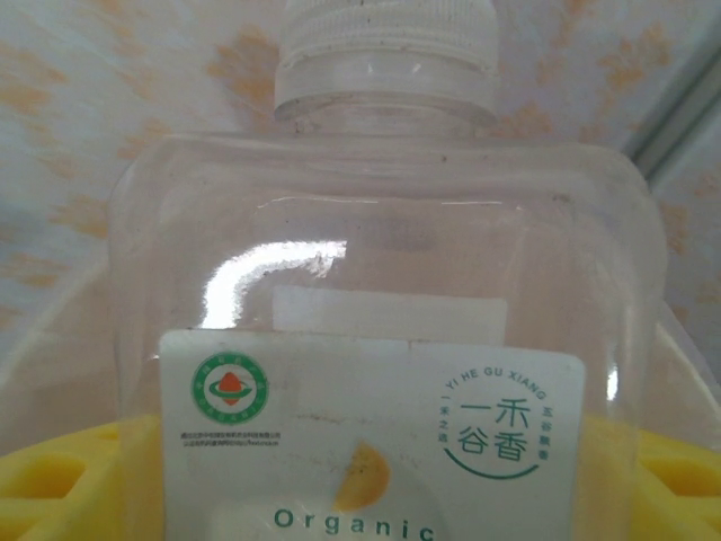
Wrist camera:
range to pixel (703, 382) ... 166 millimetres
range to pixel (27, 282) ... 399 millimetres
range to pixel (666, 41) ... 326 millimetres
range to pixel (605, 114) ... 377 millimetres
